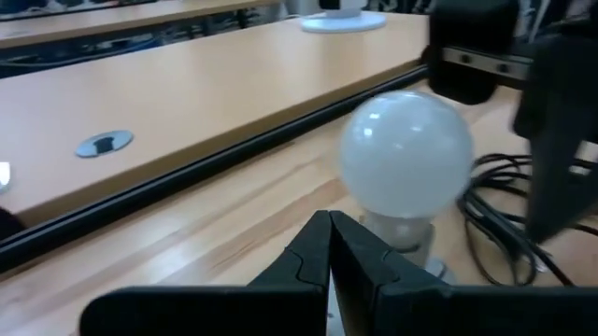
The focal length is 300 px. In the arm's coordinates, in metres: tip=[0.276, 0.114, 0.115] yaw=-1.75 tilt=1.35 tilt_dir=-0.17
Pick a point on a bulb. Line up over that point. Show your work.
Bulb: pixel (405, 140)
Where the gripper would land: below the picture
Error right in the picture: about 0.030 m
Error up in the picture: about 0.021 m
Picture right, in the arm's axes = (cos(yaw), sin(yaw)) = (cos(-1.75), sin(-1.75)) = (-0.178, -0.984)
Picture up, in the arm's axes = (-sin(yaw), cos(yaw)) = (0.984, -0.178)
Move = error right * picture right + error up * picture up = 0.030 * (-0.178, -0.984) + 0.021 * (0.984, -0.178) = (0.015, -0.033) m
Goal = tip + move = (0.276, 0.114) + (0.015, -0.033) = (0.291, 0.081) m
Distance to move = sqrt(0.015^2 + (-0.033)^2) = 0.036 m
Lined up before the move (within 0.02 m)? 0.036 >= 0.02, so no
